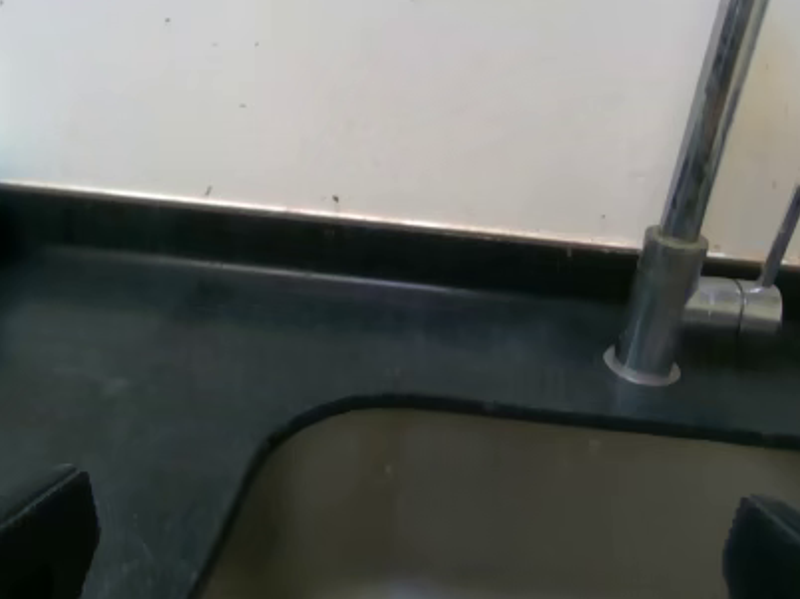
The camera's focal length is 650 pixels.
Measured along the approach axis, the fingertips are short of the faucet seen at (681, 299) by 24.6 cm.
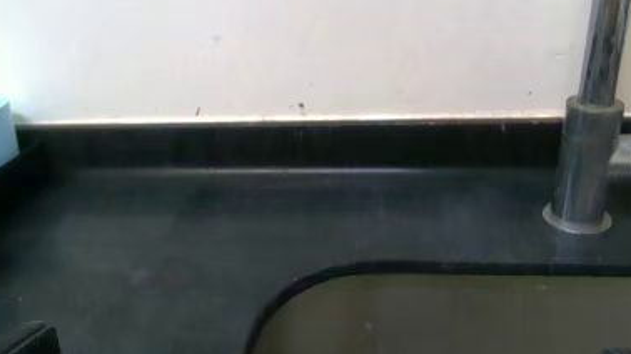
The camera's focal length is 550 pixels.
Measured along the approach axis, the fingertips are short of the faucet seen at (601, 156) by 24.5 cm.
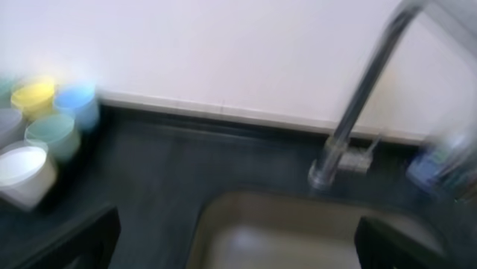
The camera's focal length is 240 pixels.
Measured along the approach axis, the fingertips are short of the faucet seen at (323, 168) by 28.9 cm.
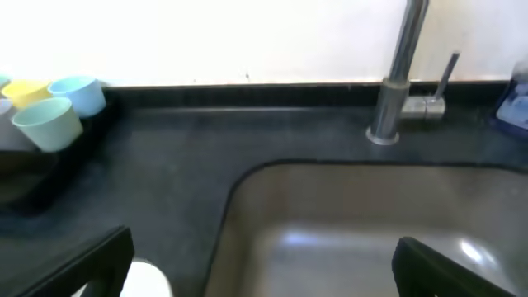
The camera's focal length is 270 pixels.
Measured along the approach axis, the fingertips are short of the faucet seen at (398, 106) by 27.1 cm.
